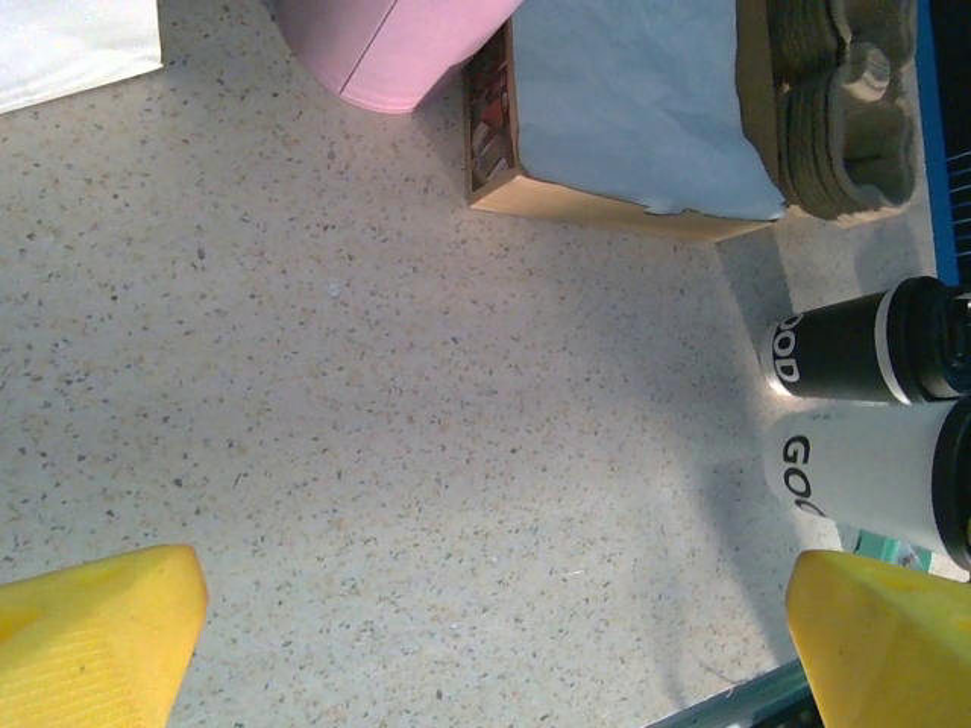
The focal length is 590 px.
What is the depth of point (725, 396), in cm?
44.4
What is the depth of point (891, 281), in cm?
57.7
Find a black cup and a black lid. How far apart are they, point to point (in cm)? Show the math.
Black cup: at (895, 345), depth ≈ 36.9 cm
Black lid: at (952, 454), depth ≈ 27.5 cm
Offset in the image plane ≈ 6.7 cm
Depth offset = 36.9 - 27.5 = 9.4 cm
Distance = √(offset in the image plane² + depth offset²) = √(6.7² + 9.4²) = 11.5 cm
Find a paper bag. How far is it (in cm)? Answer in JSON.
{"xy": [62, 46], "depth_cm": 22.4}
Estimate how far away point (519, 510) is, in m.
0.348
